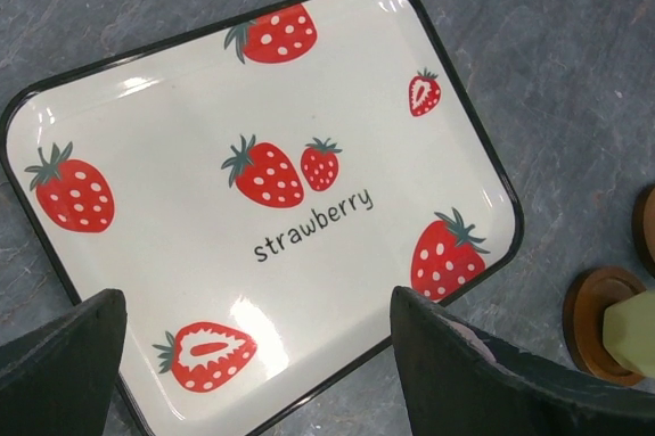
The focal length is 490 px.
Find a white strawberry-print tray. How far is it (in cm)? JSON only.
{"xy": [252, 166], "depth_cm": 36.2}
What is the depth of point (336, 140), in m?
0.388
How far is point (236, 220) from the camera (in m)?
0.352
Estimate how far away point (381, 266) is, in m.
0.385
